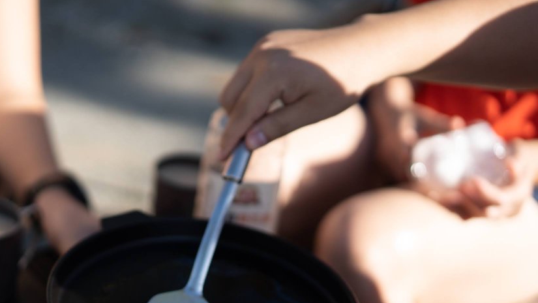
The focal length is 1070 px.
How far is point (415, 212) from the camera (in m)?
1.097
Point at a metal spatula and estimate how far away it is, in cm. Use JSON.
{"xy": [191, 296], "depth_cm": 88.4}
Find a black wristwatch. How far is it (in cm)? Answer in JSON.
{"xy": [57, 182], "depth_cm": 109.6}
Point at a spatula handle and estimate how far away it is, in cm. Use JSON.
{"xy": [218, 219], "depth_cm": 89.6}
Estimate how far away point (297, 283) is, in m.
0.925
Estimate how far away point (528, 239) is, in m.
1.104
